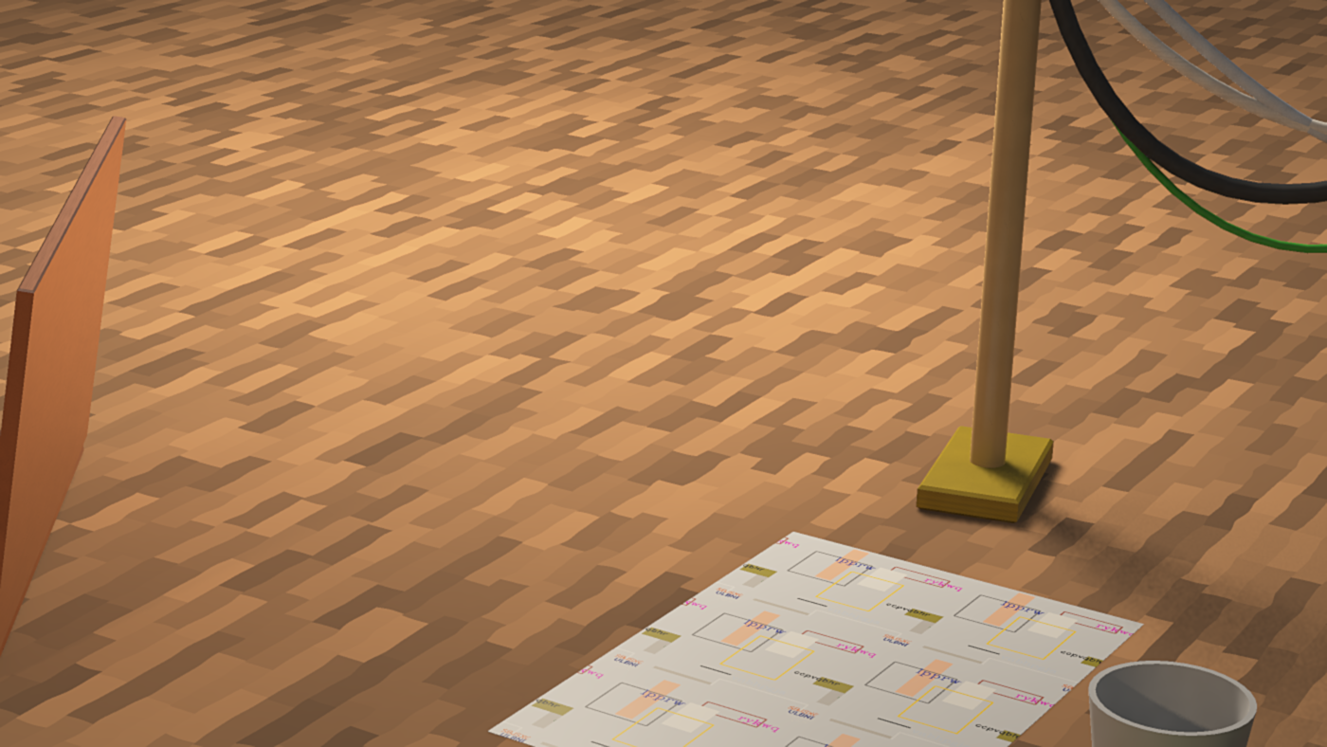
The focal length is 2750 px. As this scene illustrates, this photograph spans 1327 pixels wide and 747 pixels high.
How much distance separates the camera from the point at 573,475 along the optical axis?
1.612 meters

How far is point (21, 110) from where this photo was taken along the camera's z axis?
236.2 centimetres

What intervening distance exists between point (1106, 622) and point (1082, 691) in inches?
3.37

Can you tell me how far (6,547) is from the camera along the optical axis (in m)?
1.309

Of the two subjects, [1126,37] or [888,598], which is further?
[1126,37]

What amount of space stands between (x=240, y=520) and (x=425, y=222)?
59.0cm

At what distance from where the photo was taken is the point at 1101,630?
1430mm

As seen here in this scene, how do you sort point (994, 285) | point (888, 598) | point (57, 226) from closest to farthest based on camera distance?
point (57, 226)
point (888, 598)
point (994, 285)

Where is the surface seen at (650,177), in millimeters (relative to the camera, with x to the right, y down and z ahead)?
(-10, -158, 2223)

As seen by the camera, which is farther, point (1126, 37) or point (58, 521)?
point (1126, 37)

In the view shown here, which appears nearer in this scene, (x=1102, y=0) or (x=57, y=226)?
(x=57, y=226)

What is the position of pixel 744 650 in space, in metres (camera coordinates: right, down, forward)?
(0.041, 0.140, 1.394)

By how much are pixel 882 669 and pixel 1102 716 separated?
0.721ft

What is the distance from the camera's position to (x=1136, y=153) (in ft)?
5.002

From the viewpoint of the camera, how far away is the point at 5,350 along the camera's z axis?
178.5cm

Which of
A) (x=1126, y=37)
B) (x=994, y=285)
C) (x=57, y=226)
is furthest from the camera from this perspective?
(x=1126, y=37)

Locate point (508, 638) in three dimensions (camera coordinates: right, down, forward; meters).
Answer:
(-0.079, 0.135, 1.400)

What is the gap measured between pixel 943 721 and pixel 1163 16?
0.422 meters

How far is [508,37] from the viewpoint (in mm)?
2683

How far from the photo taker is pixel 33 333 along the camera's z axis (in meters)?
1.284

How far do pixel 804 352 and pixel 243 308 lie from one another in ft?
1.264

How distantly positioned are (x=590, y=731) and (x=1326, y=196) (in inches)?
20.20

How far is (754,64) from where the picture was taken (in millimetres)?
2606
